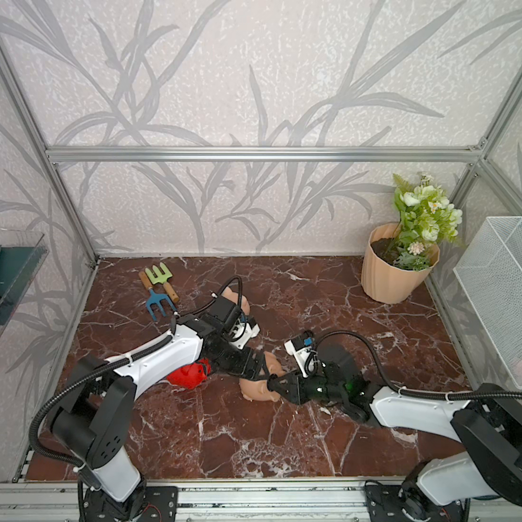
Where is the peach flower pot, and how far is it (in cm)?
(383, 280), 100.4 cm
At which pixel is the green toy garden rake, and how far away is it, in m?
(163, 278), 1.155 m
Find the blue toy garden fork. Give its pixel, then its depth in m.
(153, 298), 1.100 m
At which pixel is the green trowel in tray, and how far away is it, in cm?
(9, 270), 76.9 cm
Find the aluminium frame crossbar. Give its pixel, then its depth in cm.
(58, 155), 94.9 cm
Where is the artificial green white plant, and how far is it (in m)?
(428, 218), 0.889 m
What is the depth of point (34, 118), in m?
0.883
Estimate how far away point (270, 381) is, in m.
0.833
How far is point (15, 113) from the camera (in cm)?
85.3
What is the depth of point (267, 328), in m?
1.048
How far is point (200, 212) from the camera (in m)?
1.142
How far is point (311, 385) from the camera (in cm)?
76.3
